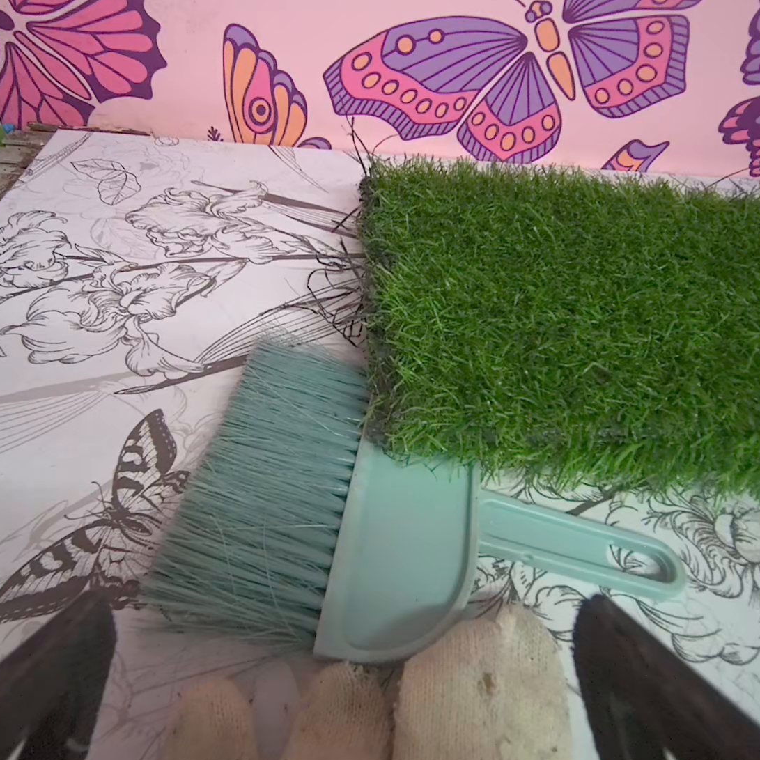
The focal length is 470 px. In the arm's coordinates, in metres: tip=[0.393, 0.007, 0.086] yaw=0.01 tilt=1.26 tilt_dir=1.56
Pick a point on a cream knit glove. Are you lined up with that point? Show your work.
Cream knit glove: pixel (483, 689)
Where the gripper would land if lowered vertically: (328, 699)
Offset right in the image ≈ 0.045 m
Offset up in the image ≈ 0.001 m
Image right, in the arm's axes = (cos(yaw), sin(yaw)) = (cos(0.01), sin(0.01)) = (1.000, 0.010)
Image up, in the arm's axes = (-sin(yaw), cos(yaw)) = (-0.010, 1.000)
Move = offset right × image right + offset up × image up = 0.045 × (1.000, 0.010) + 0.001 × (-0.010, 1.000) = (0.045, 0.001) m
Goal = tip + move = (0.393, 0.007) + (0.045, 0.001) = (0.438, 0.008) m
Distance to move = √(0.045² + 0.001²) = 0.045 m
Lined up (within 0.02 m)? 0.045 ≥ 0.02, so no
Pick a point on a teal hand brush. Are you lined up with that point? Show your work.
Teal hand brush: pixel (350, 523)
Where the gripper would land if lowered vertically: (328, 699)
Offset right in the image ≈ 0.007 m
Offset up in the image ≈ 0.053 m
Image right, in the arm's axes = (cos(yaw), sin(yaw)) = (cos(0.01), sin(0.01)) = (1.000, 0.010)
Image up, in the arm's axes = (-sin(yaw), cos(yaw)) = (-0.010, 1.000)
Move = offset right × image right + offset up × image up = 0.007 × (1.000, 0.010) + 0.053 × (-0.010, 1.000) = (0.006, 0.053) m
Goal = tip + move = (0.393, 0.007) + (0.006, 0.053) = (0.399, 0.060) m
Distance to move = √(0.006² + 0.053²) = 0.053 m
Lined up (within 0.02 m)? 0.053 ≥ 0.02, so no
